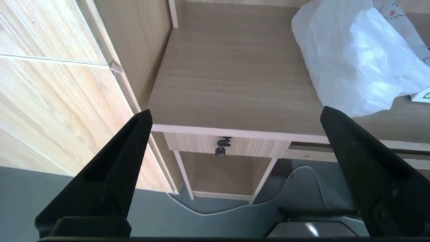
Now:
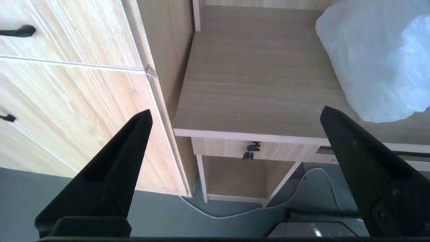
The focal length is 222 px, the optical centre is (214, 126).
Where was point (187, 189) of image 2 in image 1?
[172, 185]
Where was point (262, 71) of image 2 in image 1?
[236, 67]
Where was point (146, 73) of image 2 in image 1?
[110, 68]
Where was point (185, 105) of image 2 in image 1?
[156, 100]
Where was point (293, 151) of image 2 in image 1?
[265, 147]
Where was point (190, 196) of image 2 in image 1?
[177, 193]
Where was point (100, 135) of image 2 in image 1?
[78, 131]
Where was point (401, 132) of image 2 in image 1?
[368, 128]
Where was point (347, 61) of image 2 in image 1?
[316, 57]
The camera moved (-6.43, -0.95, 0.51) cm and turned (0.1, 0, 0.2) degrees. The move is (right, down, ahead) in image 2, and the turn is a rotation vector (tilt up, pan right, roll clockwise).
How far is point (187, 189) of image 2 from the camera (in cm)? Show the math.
Same point in image 1: (172, 185)
Lens distortion: small
Corrected for the turn = (172, 185) rotated by (-0.1, 0, -0.2) degrees = (172, 186)
Parallax in x = 172 - 187 = -15 px
Pixels from centre = 172 - 214 = -42 px
Depth = (focal length * move right - pixels from centre * move ahead) / parallax = (222 * (-6.43) - (-42) * 0.51) / (-15) = (-1427.46 - (-21.42)) / (-15) = -1406.04 / (-15) = 93.7 cm
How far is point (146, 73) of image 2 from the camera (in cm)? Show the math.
Same point in image 1: (110, 68)
Lens distortion: small
Corrected for the turn = (110, 68) rotated by (-0.1, 0, -0.2) degrees = (110, 69)
Parallax in x = 110 - 146 = -36 px
Pixels from centre = 110 - 214 = -104 px
Depth = (focal length * move right - pixels from centre * move ahead) / parallax = (222 * (-6.43) - (-104) * 0.51) / (-36) = (-1427.46 - (-53.04)) / (-36) = -1374.42 / (-36) = 38.2 cm
